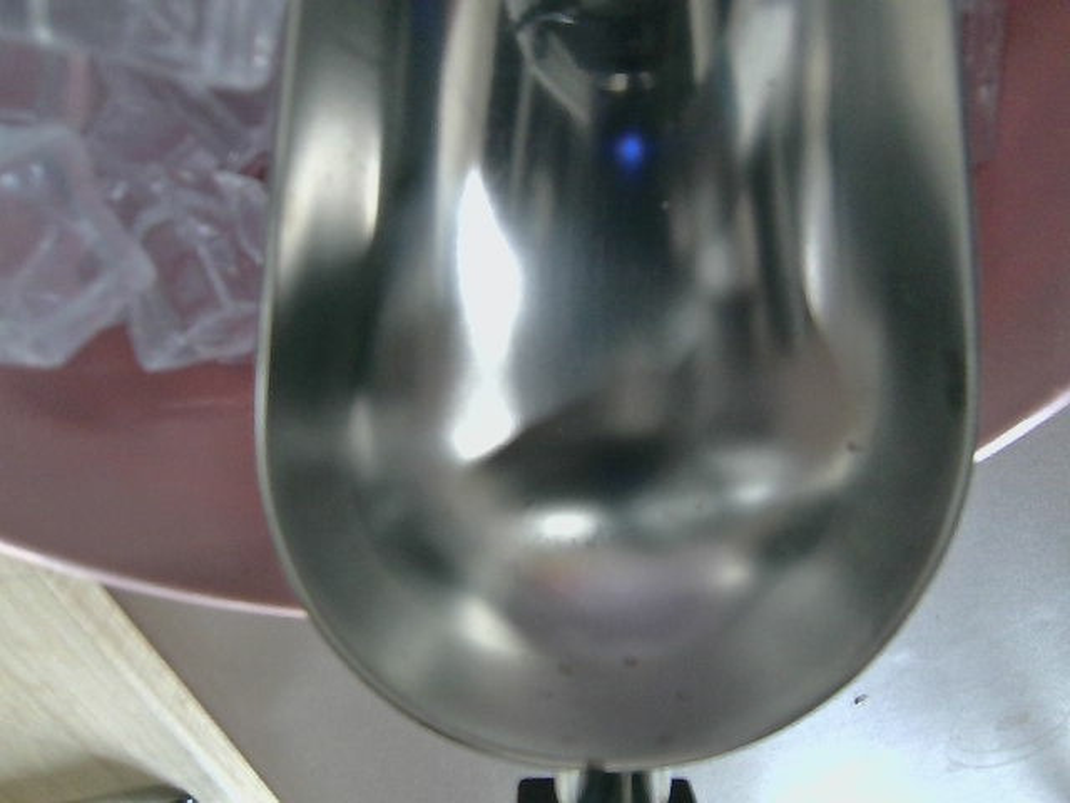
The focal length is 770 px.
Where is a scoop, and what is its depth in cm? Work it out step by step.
Position in the image: (619, 355)
Opposite edges: (259, 386), (973, 386)
Apparent size = 973 - 259 = 714 px
Real size: about 10.3 cm
Distance from the camera = focal length * real size / apparent size = 770 * 10.3 / 714 = 11.1 cm
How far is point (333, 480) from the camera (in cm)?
11.1
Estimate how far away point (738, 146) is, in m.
0.110
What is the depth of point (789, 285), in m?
0.114
